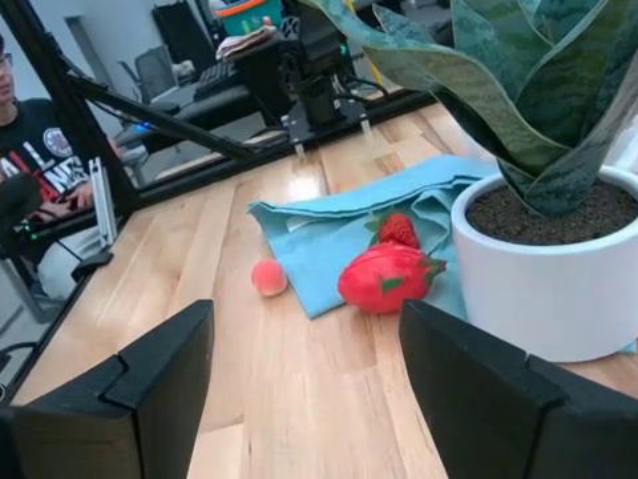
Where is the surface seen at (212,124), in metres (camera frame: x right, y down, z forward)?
(-0.263, -0.281, 1.033)

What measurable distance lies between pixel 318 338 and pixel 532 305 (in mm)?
148

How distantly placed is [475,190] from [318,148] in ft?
1.431

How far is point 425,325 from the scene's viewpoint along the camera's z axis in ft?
0.313

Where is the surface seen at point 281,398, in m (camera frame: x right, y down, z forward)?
(-0.026, 0.106, 0.286)

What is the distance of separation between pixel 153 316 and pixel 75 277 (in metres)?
0.232

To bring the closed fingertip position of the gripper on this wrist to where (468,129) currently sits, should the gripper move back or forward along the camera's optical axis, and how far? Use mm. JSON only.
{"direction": "forward", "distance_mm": 106}

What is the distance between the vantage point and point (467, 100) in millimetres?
190

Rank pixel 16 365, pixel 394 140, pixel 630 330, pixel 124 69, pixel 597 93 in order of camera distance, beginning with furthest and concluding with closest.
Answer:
pixel 124 69, pixel 394 140, pixel 16 365, pixel 630 330, pixel 597 93

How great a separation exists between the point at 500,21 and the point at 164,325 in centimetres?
18.6

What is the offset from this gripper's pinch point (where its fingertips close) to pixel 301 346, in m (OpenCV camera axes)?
(-0.012, 0.061, 0.212)

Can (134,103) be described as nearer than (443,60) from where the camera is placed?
No

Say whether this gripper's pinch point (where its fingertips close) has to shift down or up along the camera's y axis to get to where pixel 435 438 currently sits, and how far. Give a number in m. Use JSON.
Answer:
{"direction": "down", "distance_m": 0.023}

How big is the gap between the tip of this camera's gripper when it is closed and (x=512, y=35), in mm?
154

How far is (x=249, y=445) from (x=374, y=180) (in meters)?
0.351

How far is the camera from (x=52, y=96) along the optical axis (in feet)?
1.982

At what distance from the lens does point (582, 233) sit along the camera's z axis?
224mm

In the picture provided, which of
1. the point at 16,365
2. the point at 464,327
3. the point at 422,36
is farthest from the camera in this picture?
the point at 16,365

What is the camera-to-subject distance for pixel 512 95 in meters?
0.198

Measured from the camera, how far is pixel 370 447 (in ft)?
0.789

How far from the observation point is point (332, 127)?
68.9 cm

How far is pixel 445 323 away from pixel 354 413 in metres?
0.189

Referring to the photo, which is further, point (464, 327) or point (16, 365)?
point (16, 365)

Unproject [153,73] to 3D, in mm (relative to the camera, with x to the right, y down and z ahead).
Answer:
(-1557, -1556, 3896)

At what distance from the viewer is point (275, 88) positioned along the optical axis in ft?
3.168

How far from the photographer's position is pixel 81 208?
766 mm
